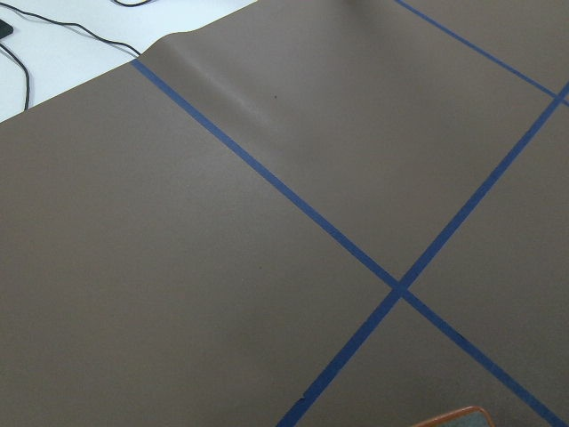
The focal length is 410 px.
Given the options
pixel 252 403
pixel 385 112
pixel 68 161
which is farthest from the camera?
pixel 385 112

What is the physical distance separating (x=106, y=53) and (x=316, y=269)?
507mm

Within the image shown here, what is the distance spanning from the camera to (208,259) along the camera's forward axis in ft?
1.221

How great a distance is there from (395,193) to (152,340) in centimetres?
27.9

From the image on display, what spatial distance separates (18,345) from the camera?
0.314 meters

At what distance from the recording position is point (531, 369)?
0.359 meters

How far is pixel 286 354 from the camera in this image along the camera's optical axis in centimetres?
33.8

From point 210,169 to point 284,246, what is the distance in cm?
11.4

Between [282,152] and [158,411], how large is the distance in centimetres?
27.3

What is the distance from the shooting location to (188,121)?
0.454 m

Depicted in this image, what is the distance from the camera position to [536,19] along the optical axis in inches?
26.39

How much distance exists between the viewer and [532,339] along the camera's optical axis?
0.374m

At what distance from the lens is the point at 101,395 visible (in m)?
0.304

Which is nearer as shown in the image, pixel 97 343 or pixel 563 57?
pixel 97 343

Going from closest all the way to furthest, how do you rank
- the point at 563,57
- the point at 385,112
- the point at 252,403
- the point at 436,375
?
the point at 252,403
the point at 436,375
the point at 385,112
the point at 563,57

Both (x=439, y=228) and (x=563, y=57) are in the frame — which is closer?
(x=439, y=228)

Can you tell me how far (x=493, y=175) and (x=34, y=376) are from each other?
487 mm

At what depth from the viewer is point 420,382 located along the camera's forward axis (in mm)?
341

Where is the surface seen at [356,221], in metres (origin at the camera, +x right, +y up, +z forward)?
(0.072, -0.006, 0.416)

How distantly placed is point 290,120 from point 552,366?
1.159 feet

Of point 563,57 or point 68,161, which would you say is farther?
point 563,57

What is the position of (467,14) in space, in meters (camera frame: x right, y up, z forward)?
(0.287, 0.315, 0.647)

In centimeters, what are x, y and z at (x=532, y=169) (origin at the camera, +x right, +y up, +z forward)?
(29.3, 5.4, 48.8)
